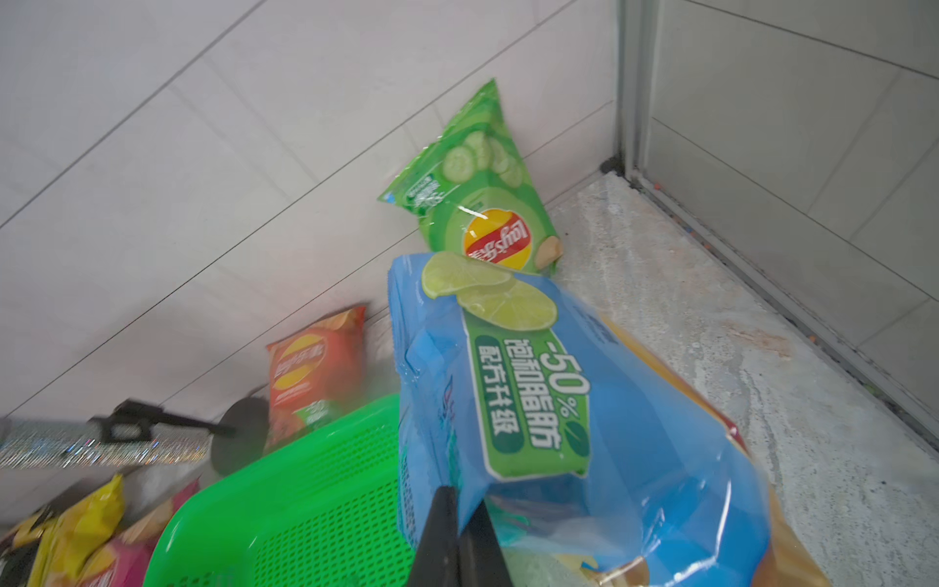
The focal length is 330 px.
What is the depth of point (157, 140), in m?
0.290
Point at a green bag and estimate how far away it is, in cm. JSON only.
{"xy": [464, 186], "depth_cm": 34.3}
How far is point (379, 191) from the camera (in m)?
0.393
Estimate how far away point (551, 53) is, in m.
0.350
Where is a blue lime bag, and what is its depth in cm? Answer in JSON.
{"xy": [549, 418], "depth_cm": 8.3}
